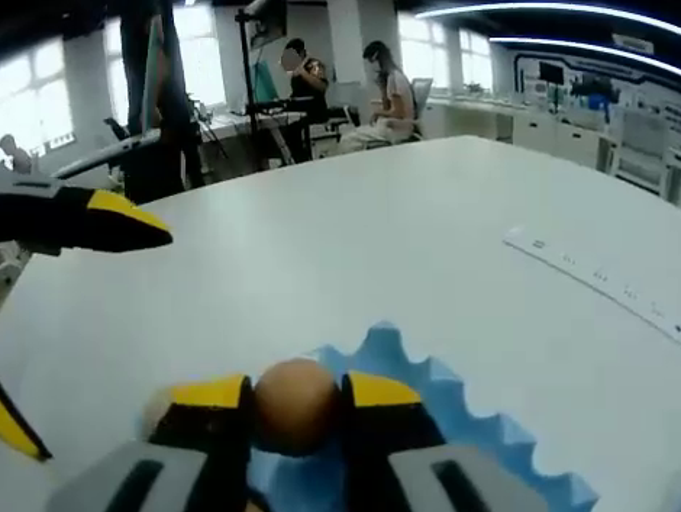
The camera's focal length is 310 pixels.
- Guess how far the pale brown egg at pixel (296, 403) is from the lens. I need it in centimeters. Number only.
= 10.7
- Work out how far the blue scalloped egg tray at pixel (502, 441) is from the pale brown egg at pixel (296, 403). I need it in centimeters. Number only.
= 8.8
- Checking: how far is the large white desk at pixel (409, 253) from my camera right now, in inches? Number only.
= 11.5
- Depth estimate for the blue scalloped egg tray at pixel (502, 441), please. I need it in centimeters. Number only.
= 9.6
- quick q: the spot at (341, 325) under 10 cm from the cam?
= Nope.
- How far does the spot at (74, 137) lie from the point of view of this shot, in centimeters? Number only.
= 269.0
